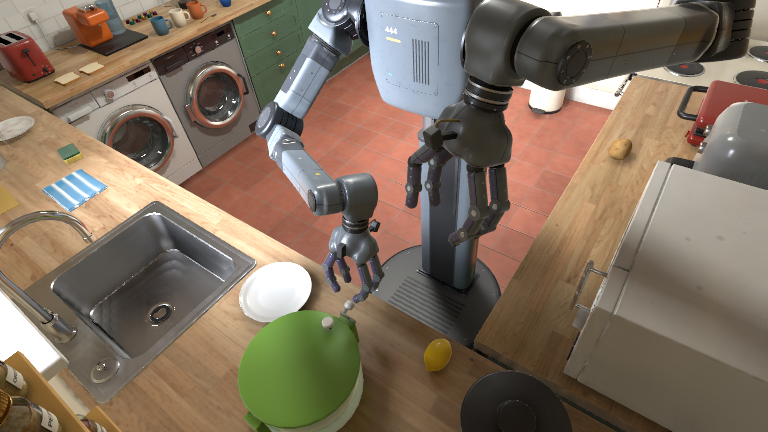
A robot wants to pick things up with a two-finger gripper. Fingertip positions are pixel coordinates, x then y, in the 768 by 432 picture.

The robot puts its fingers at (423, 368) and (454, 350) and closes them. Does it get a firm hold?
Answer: Yes

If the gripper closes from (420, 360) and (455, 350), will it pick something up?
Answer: Yes

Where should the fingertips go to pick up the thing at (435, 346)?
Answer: [[420, 355], [455, 357]]

